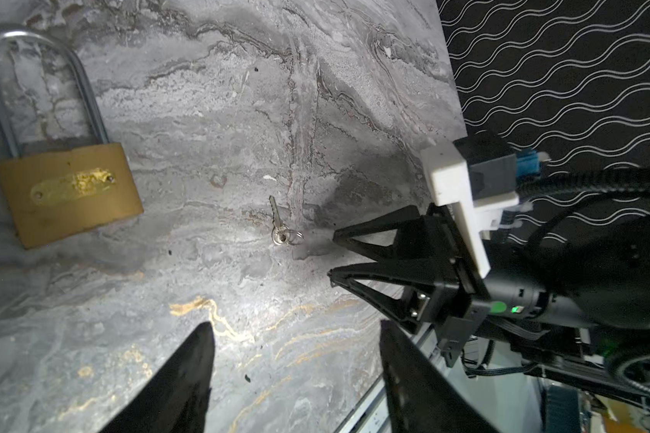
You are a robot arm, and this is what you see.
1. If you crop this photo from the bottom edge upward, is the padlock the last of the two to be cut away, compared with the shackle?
No
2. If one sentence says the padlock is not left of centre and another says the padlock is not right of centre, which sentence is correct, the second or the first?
The second
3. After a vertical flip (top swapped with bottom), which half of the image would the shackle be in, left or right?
Left
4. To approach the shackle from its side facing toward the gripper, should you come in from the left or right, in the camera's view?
Right
